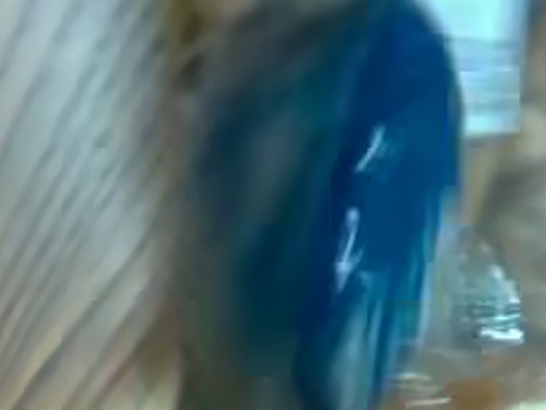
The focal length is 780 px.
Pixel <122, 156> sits 20 cm from the camera.
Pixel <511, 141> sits 17 cm from the camera.
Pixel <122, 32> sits 19 cm from the camera.
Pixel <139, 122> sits 20 cm from the camera.
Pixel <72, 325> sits 21 cm from the camera.
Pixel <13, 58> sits 19 cm from the camera.
